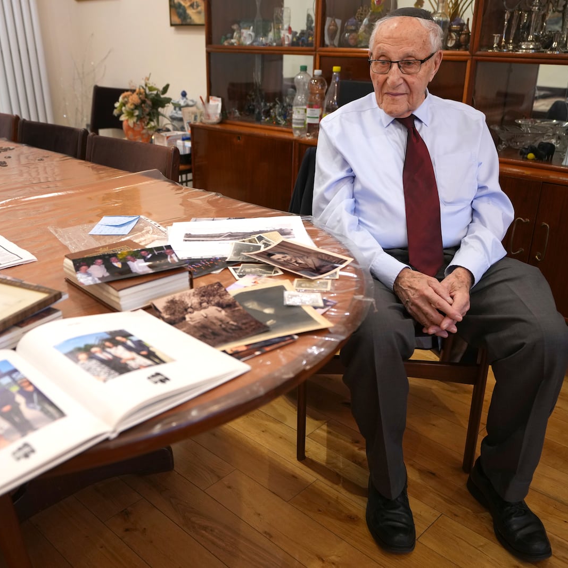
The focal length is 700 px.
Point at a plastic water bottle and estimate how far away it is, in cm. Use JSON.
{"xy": [300, 103], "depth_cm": 288.0}
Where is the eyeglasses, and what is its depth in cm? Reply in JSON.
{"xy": [402, 65], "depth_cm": 166.2}
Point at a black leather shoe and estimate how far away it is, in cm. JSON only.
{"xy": [510, 519], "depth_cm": 151.6}
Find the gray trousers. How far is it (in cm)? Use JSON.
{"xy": [510, 357], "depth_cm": 147.6}
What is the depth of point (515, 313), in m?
1.492
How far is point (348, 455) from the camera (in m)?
1.802
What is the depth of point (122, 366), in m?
0.975
